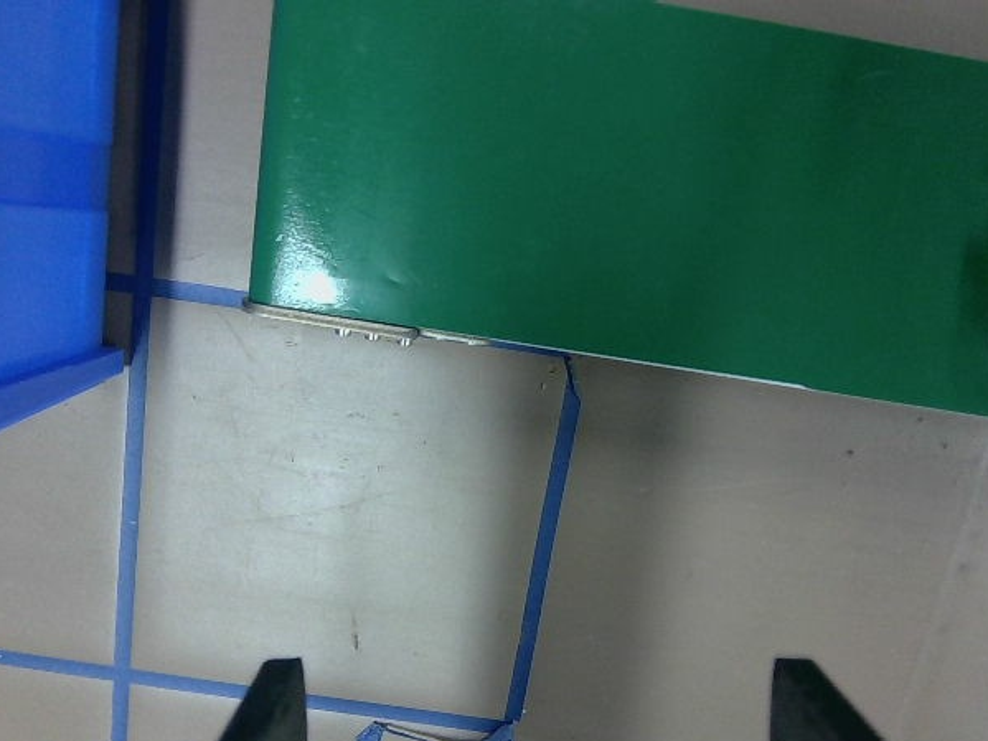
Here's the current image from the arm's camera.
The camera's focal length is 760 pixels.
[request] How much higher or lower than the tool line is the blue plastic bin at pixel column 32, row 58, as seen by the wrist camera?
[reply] up by 18.0 cm
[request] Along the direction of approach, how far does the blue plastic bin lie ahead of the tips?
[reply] 17.1 cm
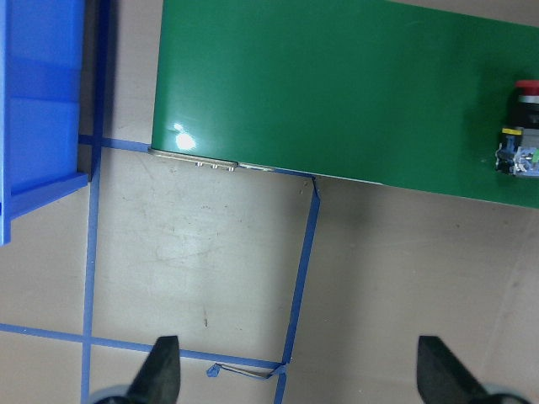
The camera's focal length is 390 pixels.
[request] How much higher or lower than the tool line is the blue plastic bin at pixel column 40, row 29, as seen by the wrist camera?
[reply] up by 18.0 cm
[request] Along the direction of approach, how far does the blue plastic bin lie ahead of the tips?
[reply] 17.1 cm
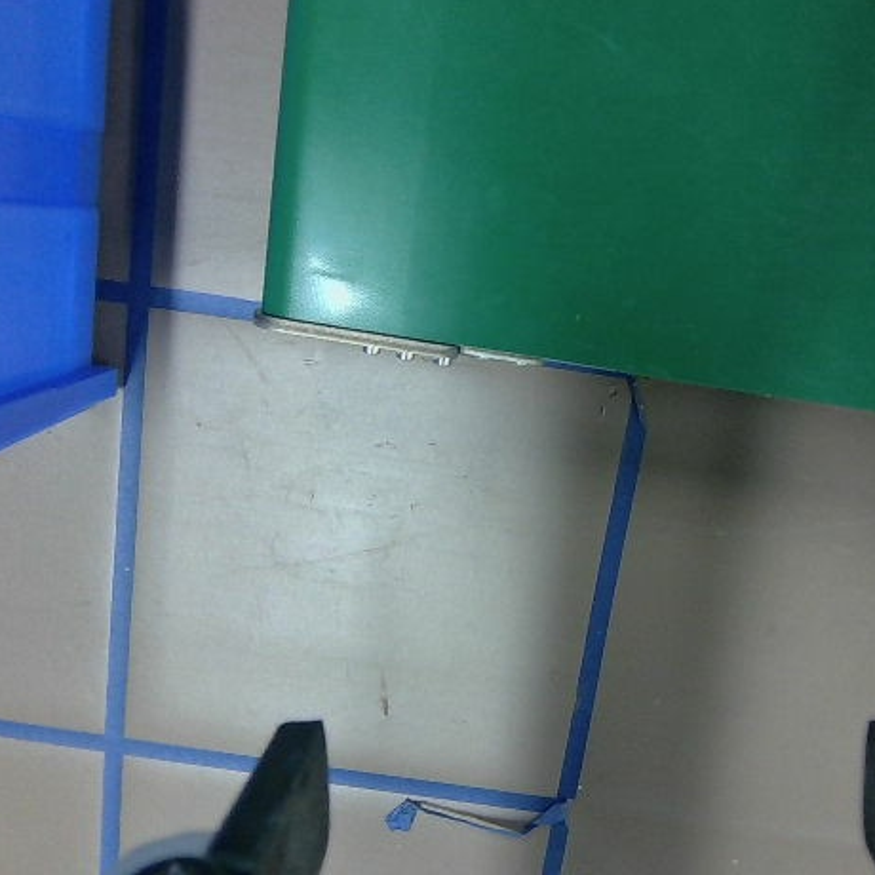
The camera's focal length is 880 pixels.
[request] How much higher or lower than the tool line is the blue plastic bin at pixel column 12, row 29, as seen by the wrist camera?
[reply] up by 18.0 cm
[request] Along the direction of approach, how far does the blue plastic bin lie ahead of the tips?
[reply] 16.9 cm
